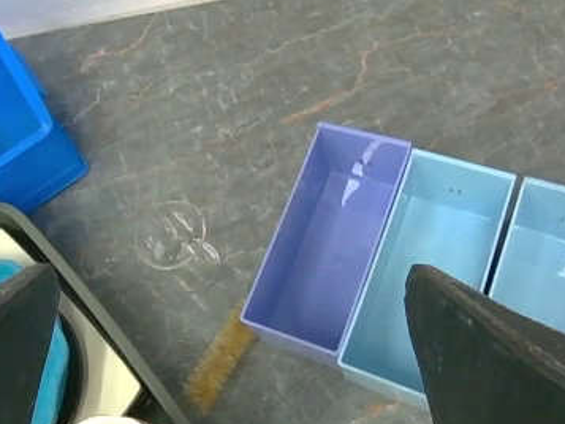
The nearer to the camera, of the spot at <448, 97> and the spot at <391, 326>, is the spot at <391, 326>.
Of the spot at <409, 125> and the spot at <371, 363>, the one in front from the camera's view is the spot at <371, 363>.
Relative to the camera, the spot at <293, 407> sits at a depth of 47.7 cm.
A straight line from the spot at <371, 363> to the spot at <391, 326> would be 3.2 cm long.
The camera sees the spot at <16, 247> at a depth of 53.1 cm.
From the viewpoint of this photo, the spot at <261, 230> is 54.1 cm away.
